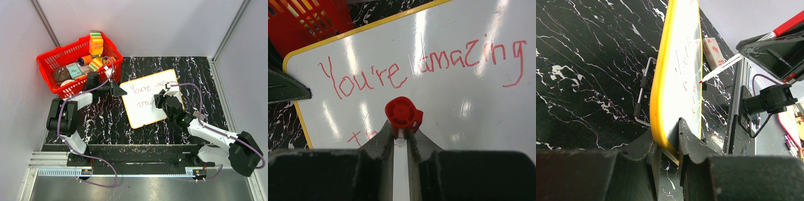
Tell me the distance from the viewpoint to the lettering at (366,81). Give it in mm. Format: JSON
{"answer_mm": 223}
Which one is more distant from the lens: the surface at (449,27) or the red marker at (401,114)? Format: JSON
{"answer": "surface at (449,27)"}
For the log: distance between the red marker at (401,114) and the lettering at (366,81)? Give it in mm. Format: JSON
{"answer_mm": 169}
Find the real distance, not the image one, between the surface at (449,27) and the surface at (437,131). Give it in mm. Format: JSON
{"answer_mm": 130}
